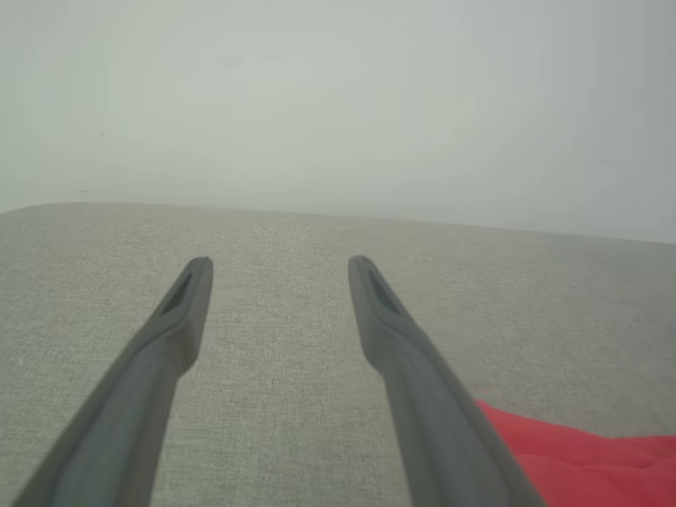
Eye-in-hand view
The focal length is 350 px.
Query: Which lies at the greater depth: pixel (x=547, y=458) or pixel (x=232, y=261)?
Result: pixel (x=232, y=261)
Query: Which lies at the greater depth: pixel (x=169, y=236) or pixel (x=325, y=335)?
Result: pixel (x=169, y=236)
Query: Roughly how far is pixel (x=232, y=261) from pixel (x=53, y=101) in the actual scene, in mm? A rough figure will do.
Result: 449
